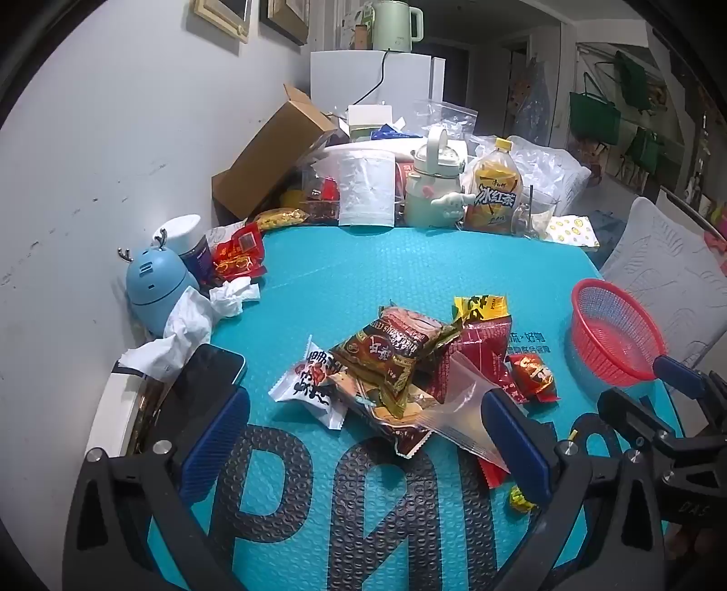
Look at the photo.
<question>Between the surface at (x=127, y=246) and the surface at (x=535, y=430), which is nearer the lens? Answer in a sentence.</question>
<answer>Between the surface at (x=535, y=430) and the surface at (x=127, y=246), the lens is nearest to the surface at (x=535, y=430).</answer>
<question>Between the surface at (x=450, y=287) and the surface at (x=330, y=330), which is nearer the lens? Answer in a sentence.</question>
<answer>Between the surface at (x=330, y=330) and the surface at (x=450, y=287), the lens is nearest to the surface at (x=330, y=330).</answer>
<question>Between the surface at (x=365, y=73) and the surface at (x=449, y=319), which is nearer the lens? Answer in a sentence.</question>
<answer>Between the surface at (x=449, y=319) and the surface at (x=365, y=73), the lens is nearest to the surface at (x=449, y=319).</answer>
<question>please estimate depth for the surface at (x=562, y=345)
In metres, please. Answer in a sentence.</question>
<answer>In camera coordinates, the surface at (x=562, y=345) has a depth of 0.292m.</answer>
